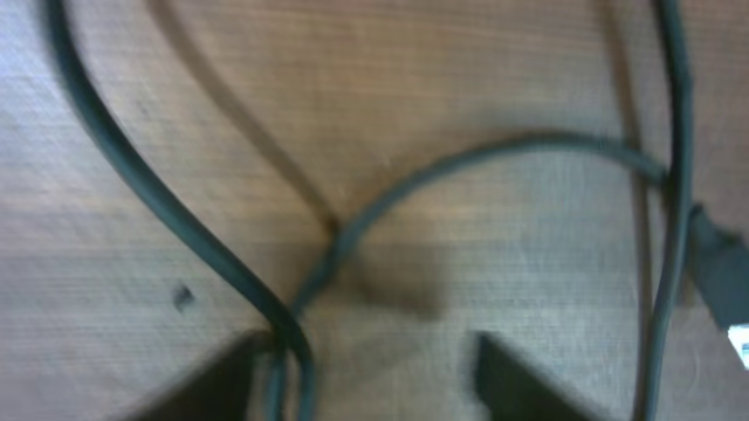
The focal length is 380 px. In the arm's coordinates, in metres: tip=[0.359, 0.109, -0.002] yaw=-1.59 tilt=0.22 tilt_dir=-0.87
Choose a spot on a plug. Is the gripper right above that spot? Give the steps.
Plug: at (719, 253)
Where the gripper would land: (364, 327)
Error right in the image: about 0.101 m
Error up in the image: about 0.019 m
Image right, in the arm's axes = (cos(yaw), sin(yaw)) = (cos(-1.59), sin(-1.59)) = (-0.019, -1.000)
Image up, in the arm's axes = (-sin(yaw), cos(yaw)) = (1.000, -0.019)
Move = error right * image right + error up * image up = 0.101 * (-0.019, -1.000) + 0.019 * (1.000, -0.019) = (0.017, -0.101) m
New position = tip + move = (0.359, 0.109) + (0.017, -0.101) = (0.376, 0.008) m
Distance to move = sqrt(0.017^2 + (-0.101)^2) = 0.102 m
Lined up (within 0.02 m)? 0.102 >= 0.02, so no
